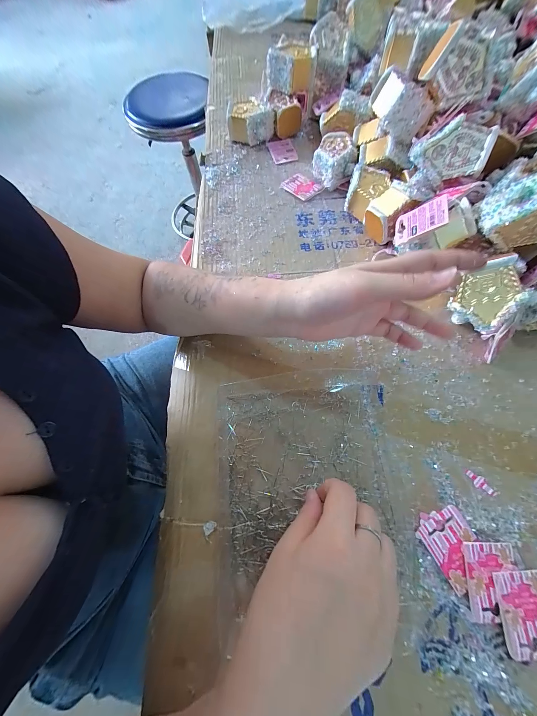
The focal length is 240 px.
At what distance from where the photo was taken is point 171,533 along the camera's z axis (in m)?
0.25

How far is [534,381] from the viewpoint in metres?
0.29

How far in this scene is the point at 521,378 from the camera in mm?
288

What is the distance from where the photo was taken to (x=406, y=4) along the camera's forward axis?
0.60 meters

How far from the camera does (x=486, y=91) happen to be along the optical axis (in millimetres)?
312

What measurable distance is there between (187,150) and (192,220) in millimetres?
342

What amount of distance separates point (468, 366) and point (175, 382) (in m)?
0.36

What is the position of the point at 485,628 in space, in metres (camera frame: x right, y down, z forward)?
(0.189, 0.235, 0.212)

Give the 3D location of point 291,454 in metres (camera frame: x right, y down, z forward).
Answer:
(0.025, 0.105, 0.264)

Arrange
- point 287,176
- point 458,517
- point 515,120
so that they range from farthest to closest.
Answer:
1. point 287,176
2. point 515,120
3. point 458,517

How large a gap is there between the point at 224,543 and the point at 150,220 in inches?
65.23

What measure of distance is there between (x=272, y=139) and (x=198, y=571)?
68.9cm

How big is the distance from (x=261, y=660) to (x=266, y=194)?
54.7 cm

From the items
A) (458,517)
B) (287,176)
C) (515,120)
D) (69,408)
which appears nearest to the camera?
(69,408)

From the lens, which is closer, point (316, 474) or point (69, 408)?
point (69, 408)

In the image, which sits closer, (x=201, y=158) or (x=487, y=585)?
(x=487, y=585)

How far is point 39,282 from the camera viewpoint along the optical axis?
19.2cm

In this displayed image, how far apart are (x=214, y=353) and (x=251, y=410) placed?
0.297 feet

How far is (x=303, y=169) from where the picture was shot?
17.96 inches

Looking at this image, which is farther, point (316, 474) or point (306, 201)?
point (306, 201)

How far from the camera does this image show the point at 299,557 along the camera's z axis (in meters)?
0.16

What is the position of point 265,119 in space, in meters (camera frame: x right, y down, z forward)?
(-0.006, -0.445, 0.455)

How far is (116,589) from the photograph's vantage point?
31.7 cm
